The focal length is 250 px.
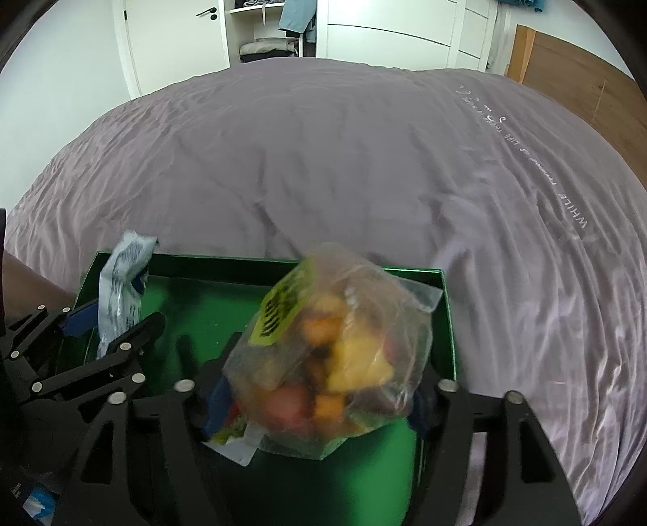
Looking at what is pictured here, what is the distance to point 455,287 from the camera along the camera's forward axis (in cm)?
15.9

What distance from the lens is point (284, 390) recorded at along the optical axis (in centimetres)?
7.3

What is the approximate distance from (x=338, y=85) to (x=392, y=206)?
392 millimetres

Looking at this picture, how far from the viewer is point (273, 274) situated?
169 mm

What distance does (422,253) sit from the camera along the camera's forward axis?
177mm

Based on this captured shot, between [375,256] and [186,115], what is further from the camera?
[186,115]

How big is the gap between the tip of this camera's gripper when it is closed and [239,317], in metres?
0.068

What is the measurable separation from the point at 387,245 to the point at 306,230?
0.064m

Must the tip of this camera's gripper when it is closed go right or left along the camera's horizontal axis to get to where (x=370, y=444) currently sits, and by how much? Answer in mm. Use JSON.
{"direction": "right", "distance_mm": 32}

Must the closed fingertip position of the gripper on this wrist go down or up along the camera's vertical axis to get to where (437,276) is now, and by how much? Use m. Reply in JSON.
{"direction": "up", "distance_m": 0.033}

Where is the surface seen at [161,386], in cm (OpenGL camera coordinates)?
(-11.1, -8.2, -13.9)

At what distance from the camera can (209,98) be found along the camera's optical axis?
15.88 inches

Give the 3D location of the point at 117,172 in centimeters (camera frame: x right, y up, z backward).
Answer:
(-30.3, 15.0, -26.7)

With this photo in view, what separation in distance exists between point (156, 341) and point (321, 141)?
264mm

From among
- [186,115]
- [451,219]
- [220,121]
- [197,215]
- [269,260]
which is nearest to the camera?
[269,260]

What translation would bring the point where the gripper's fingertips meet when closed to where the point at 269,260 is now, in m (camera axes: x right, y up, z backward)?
(-0.031, 0.043, -0.030)

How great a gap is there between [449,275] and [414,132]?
0.236 meters

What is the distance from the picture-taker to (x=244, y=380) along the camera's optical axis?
3.15 inches

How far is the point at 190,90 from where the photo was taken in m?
0.489

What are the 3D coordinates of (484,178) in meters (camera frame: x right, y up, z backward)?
(0.200, 0.111, -0.233)

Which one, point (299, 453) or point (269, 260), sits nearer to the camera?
point (299, 453)

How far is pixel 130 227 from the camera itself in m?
0.208

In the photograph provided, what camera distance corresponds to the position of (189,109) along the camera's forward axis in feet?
1.226

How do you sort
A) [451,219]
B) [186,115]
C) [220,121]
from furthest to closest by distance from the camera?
[186,115], [220,121], [451,219]

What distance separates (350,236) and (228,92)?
18.92 inches

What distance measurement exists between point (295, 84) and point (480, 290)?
0.517 metres

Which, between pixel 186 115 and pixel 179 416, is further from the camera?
pixel 186 115
